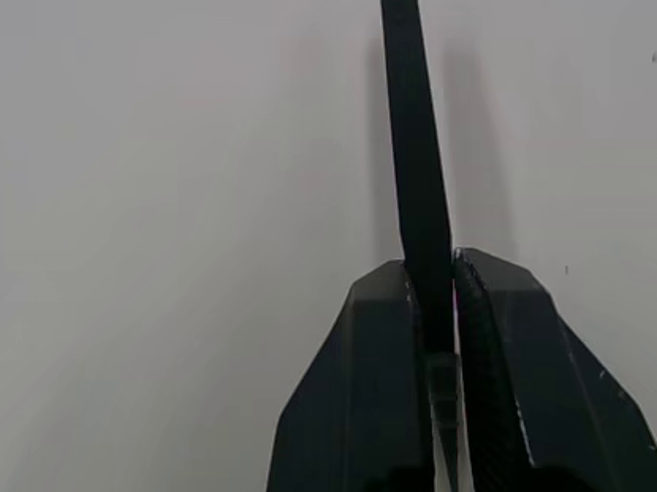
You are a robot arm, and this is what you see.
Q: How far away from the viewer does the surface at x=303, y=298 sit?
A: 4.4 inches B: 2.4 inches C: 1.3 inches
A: A
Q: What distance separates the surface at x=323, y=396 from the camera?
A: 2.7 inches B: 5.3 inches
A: A
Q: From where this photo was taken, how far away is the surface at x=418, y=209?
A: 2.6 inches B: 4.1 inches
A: B
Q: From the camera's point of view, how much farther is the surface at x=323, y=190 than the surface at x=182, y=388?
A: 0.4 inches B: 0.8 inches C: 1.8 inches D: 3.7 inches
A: B
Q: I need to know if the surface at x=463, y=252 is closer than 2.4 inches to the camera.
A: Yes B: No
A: B
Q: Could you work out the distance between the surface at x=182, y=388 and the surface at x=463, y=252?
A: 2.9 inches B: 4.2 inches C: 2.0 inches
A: C
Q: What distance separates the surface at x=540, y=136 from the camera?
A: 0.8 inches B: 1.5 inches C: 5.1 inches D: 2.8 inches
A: C
